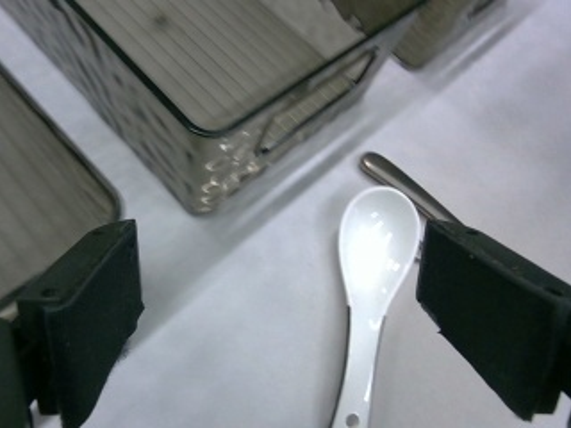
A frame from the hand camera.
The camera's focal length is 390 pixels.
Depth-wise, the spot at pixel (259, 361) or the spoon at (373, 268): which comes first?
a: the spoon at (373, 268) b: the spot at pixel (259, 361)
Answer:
b
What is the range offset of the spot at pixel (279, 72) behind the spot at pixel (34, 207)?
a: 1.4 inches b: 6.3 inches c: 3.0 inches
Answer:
c
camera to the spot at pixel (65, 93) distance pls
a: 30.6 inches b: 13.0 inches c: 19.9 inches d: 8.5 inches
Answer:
d
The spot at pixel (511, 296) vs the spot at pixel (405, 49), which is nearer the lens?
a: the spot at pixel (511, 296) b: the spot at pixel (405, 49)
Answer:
a
